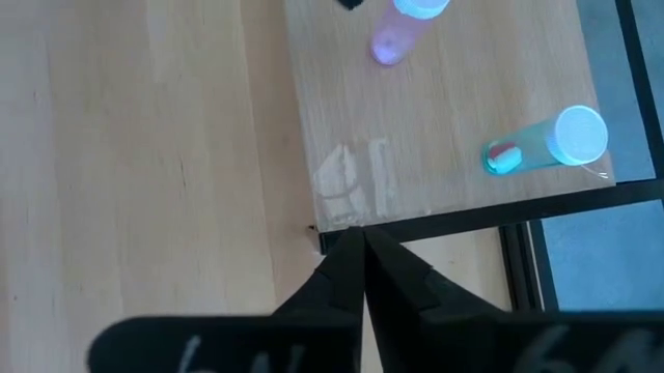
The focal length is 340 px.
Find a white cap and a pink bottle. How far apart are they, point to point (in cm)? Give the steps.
White cap: at (577, 139), depth ~ 15.1 cm
Pink bottle: at (402, 22), depth ~ 16.7 cm
Offset in the image plane ~ 9.8 cm
Depth offset = 16.7 - 15.1 = 1.6 cm
Distance = sqrt(offset in the image plane**2 + depth offset**2) = sqrt(9.8**2 + 1.6**2) = 9.9 cm
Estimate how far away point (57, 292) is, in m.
0.31
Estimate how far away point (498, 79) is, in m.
0.22
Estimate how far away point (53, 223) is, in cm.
31.3
